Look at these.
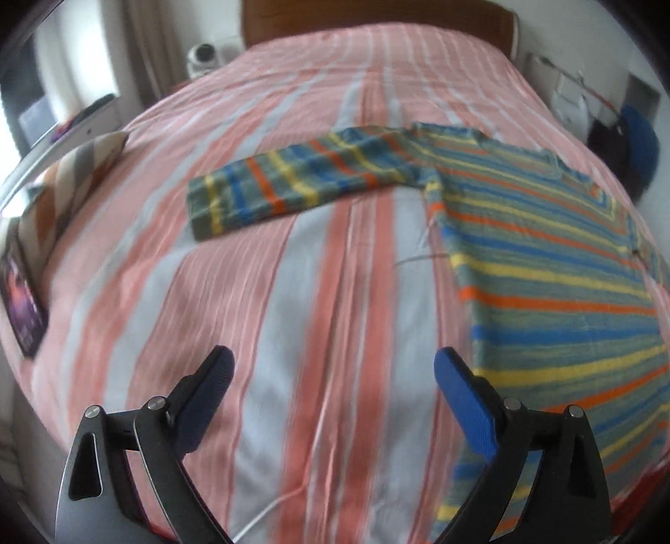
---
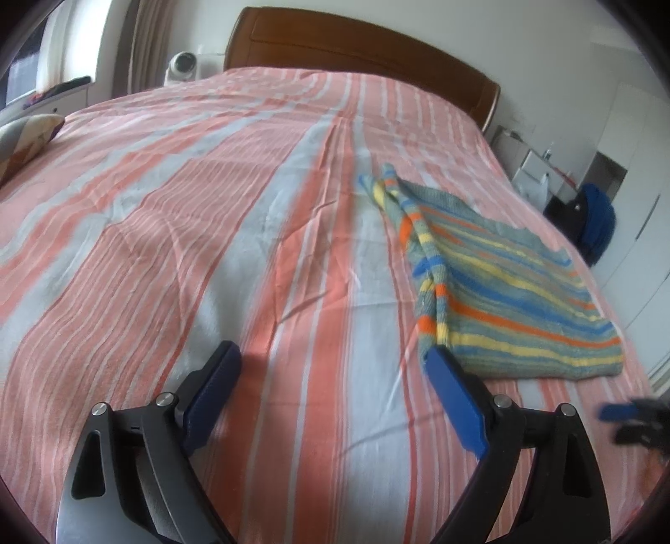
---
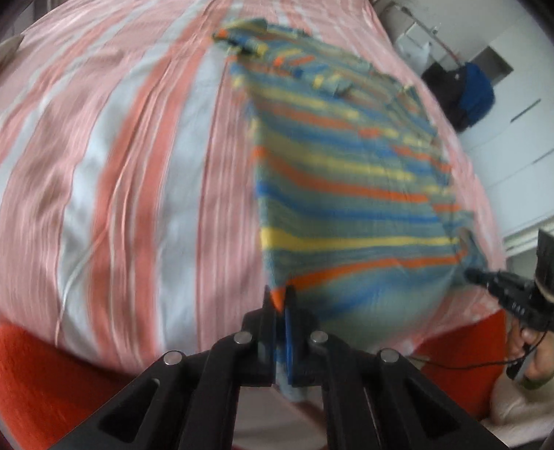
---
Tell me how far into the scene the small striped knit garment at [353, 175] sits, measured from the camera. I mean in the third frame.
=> 8.8 inches.
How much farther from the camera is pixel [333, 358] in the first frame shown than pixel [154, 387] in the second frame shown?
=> 2.7 inches.
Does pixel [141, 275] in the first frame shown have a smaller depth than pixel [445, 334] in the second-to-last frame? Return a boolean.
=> False
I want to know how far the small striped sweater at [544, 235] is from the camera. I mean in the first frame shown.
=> 7.4 inches.
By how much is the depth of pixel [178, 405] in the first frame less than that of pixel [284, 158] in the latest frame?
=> 5.2 inches.
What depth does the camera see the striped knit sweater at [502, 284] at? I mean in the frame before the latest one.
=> 7.3 inches.
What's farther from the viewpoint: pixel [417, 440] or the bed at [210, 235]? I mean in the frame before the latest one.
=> The bed at [210, 235].
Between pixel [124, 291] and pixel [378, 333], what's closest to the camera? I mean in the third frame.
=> Pixel [124, 291].
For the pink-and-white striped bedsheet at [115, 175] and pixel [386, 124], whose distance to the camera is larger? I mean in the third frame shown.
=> Pixel [386, 124].
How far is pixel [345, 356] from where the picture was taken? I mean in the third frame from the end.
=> 5.5 inches.
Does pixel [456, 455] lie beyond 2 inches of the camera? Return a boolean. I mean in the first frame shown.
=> True
